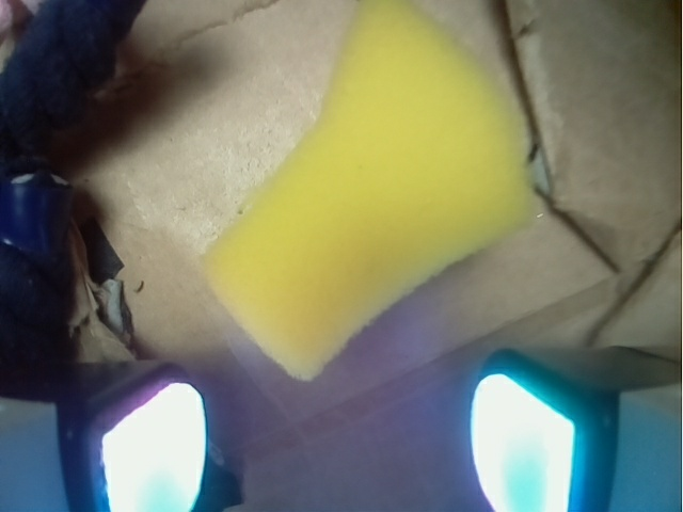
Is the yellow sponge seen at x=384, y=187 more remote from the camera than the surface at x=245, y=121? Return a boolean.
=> False
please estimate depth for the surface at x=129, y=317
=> 8.0 centimetres.
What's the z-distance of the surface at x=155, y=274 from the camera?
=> 8.0 centimetres.
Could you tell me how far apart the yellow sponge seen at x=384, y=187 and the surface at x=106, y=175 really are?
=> 6.6 centimetres.
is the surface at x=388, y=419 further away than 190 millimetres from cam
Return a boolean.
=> False
